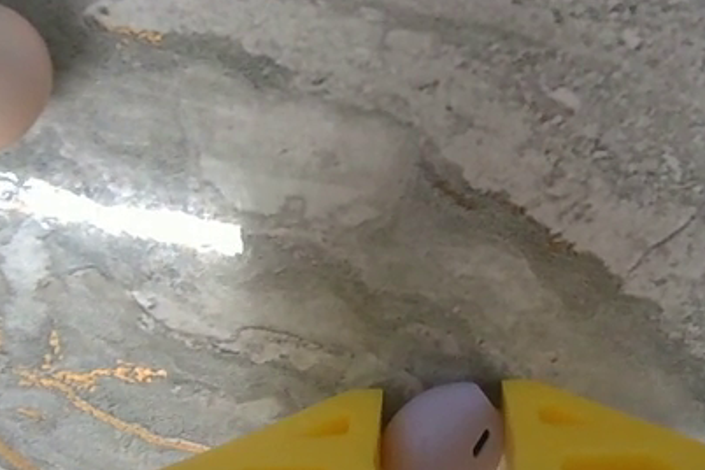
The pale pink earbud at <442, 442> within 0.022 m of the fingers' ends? yes
